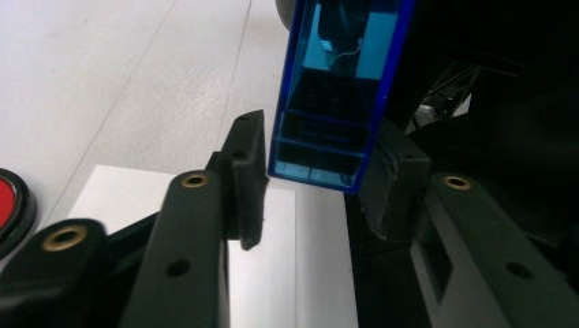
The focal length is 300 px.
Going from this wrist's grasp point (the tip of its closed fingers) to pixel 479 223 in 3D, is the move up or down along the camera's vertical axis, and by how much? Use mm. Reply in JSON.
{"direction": "down", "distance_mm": 18}

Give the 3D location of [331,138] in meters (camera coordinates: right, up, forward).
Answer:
(0.013, 0.008, 0.091)

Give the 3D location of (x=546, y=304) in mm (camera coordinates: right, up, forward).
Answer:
(40, -22, 46)

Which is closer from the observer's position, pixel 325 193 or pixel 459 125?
pixel 325 193

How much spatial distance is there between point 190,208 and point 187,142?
0.620 ft

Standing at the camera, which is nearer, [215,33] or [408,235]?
[408,235]

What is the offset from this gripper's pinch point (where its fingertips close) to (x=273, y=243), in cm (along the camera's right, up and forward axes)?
(-1.6, -6.0, 9.9)

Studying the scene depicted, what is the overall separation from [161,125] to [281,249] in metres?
0.144

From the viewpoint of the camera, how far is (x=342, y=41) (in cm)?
8.1

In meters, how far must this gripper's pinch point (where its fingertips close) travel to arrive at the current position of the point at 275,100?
0.202

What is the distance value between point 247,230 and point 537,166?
276 millimetres

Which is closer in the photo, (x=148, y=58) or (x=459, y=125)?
(x=148, y=58)

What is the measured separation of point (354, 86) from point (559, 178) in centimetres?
25.1

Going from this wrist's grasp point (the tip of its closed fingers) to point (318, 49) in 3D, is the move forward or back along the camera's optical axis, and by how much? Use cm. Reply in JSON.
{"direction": "back", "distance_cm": 2.4}

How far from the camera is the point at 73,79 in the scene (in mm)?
258

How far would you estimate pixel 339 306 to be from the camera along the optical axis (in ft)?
0.626

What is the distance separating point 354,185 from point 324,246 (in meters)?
0.128

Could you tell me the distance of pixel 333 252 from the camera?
21.3 cm

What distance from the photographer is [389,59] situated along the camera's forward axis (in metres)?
0.083

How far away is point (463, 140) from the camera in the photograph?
0.334 m

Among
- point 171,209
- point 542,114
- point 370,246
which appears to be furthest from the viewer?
point 542,114

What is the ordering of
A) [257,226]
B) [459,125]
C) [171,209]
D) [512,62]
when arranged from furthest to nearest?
[459,125] > [512,62] > [257,226] > [171,209]

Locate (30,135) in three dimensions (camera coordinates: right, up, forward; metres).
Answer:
(-0.191, 0.021, 0.217)

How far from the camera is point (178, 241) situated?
0.189 ft

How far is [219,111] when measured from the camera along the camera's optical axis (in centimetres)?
27.3

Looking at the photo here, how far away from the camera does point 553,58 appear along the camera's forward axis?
10.32 inches

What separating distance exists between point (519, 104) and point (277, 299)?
0.289 meters
